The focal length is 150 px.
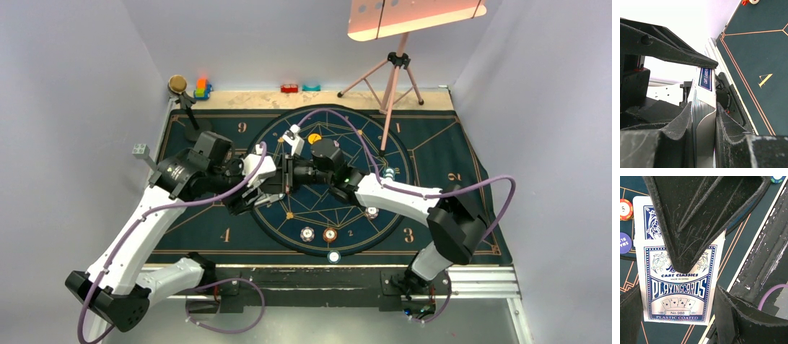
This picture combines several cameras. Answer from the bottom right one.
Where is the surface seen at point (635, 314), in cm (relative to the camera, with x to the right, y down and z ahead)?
(-4.9, 3.9, 10.2)

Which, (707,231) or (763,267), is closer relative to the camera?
(707,231)

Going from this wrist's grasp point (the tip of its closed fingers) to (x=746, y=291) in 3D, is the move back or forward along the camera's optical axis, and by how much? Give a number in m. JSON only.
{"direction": "forward", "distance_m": 0.226}

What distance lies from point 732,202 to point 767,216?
293mm

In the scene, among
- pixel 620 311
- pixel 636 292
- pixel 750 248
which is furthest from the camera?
pixel 750 248

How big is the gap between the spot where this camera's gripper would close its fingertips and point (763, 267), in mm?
271

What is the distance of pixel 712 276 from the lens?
0.400 feet

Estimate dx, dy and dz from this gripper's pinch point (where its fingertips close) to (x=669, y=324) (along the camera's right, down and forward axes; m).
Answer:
(-0.063, 0.138, 0.226)

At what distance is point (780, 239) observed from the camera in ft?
1.169

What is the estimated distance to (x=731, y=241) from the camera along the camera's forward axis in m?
0.347

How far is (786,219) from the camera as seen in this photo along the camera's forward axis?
349mm

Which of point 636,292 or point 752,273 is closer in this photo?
point 636,292

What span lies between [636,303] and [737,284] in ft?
0.962

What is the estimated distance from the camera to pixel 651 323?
0.367 m

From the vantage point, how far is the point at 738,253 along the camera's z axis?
355 mm

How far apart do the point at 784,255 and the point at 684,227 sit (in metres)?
0.332

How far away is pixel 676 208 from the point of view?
8.3 cm

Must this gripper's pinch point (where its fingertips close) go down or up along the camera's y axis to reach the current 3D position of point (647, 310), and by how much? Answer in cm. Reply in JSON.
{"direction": "down", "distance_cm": 1.9}

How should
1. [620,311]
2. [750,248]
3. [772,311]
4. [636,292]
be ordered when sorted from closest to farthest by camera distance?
[620,311]
[636,292]
[750,248]
[772,311]

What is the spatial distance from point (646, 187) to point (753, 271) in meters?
0.301

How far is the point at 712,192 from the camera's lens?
0.081 metres

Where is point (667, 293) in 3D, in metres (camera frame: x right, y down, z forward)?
(-0.030, 0.027, 0.121)

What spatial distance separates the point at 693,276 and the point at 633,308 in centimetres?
4.9

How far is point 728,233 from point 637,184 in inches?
8.70

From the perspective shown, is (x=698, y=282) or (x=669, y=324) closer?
(x=698, y=282)

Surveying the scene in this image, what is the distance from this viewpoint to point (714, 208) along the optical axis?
0.088m

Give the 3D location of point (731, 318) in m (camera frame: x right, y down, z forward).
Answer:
(0.014, 0.031, 0.081)
